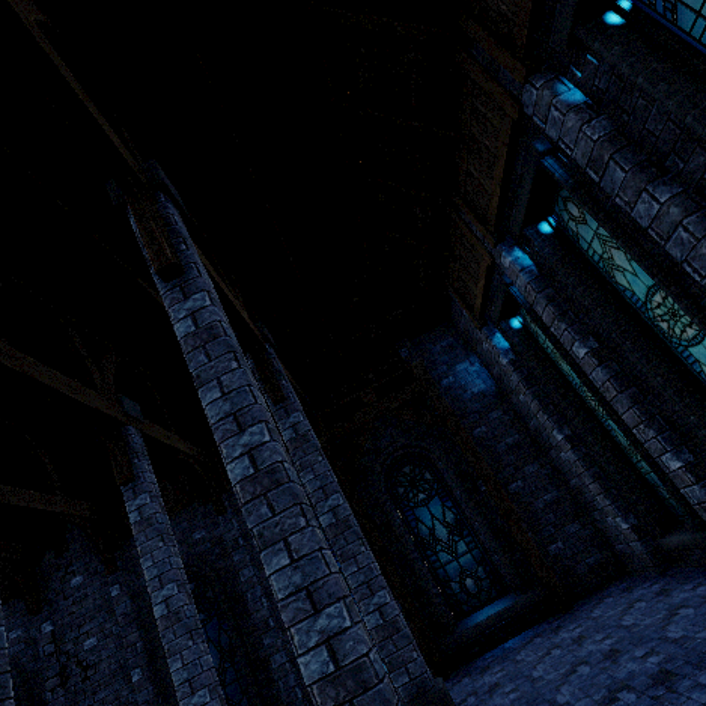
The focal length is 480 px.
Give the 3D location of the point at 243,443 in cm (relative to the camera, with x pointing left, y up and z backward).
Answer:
(98, -81, -424)

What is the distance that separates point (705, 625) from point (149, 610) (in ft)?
35.0

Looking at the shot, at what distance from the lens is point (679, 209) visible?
14.9ft

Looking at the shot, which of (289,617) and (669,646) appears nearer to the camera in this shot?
(289,617)

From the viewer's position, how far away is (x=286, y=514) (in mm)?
3924

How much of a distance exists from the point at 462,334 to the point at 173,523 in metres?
8.81

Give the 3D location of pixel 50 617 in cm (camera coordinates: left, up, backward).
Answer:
(734, -643, -1128)

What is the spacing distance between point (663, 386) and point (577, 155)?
10.1 ft

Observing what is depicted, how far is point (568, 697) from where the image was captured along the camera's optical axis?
527 cm

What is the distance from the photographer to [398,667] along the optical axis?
6.67 metres

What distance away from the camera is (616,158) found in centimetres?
492

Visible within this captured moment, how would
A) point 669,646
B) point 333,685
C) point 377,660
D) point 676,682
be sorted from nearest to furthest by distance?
1. point 333,685
2. point 377,660
3. point 676,682
4. point 669,646

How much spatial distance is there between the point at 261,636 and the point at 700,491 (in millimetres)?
8999

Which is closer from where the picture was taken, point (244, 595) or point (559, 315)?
point (559, 315)

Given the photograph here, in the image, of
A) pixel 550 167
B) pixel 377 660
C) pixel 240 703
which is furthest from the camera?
pixel 240 703

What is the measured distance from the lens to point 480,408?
1188 centimetres

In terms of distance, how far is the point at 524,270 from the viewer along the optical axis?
7.95 m

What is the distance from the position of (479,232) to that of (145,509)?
762 centimetres

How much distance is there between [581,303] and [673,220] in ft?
8.77

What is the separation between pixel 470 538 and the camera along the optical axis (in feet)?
36.2

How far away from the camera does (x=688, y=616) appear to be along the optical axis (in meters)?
5.75

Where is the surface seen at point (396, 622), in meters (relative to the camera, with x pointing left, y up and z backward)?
(-0.64, -3.99, -6.92)
